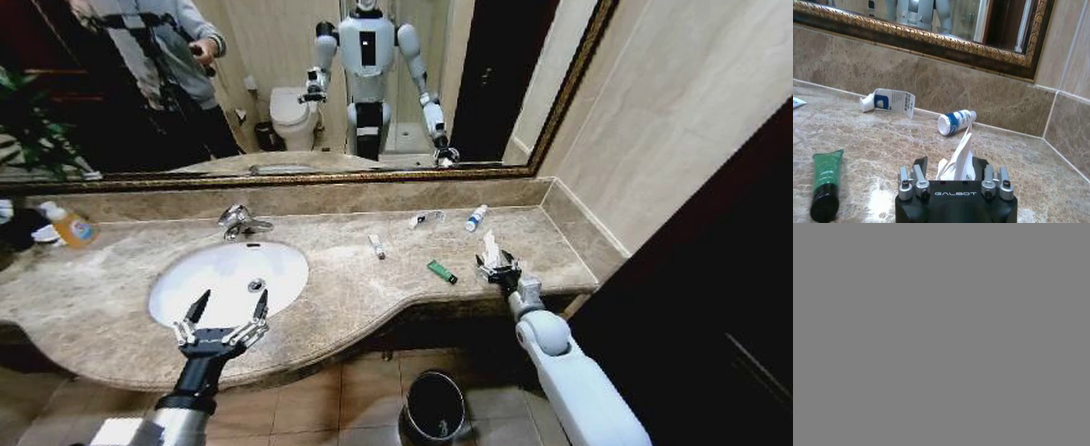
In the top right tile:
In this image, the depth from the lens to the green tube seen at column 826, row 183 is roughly 16.9 centimeters.
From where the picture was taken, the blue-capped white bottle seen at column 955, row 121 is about 37.6 centimeters away.
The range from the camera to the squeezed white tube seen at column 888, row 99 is 41.2 centimeters.
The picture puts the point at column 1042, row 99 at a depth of 46.1 centimeters.
